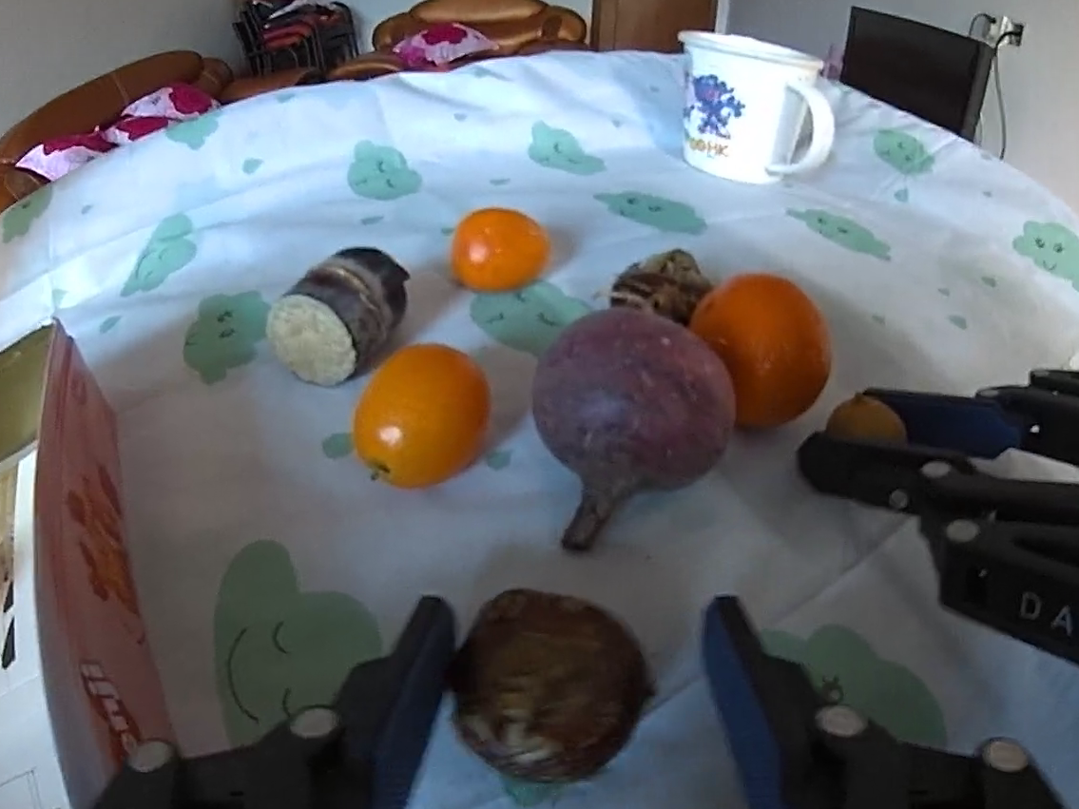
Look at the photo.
Moving the dark wrinkled fruit @ 549,683 over to the large orange @ 761,321 requires a horizontal shift in the frame to the right.
The large orange @ 761,321, when compared with the small orange @ 422,412 in the photo, sits on the right.
To place the small orange @ 422,412 at the large purple-red fruit @ 633,403, the robot would have to move it horizontally to the right in the image.
Toward the large purple-red fruit @ 633,403, the dark wrinkled fruit @ 549,683 must move in the image in this vertical direction: up.
